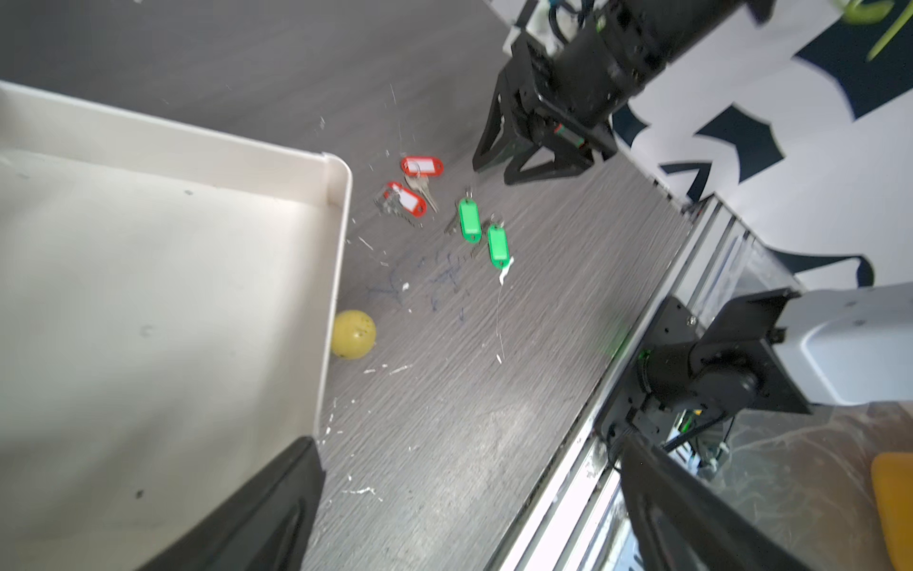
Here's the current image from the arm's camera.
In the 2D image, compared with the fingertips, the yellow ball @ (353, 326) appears higher.
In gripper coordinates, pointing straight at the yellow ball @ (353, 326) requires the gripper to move down.
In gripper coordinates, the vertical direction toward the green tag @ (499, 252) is down.
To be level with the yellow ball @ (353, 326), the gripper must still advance 9.8 cm.
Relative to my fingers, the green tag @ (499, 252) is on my right.
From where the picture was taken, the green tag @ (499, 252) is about 36.2 cm away.
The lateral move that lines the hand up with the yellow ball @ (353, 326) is 6.8 cm to the left.
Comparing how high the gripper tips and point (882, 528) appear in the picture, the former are higher.
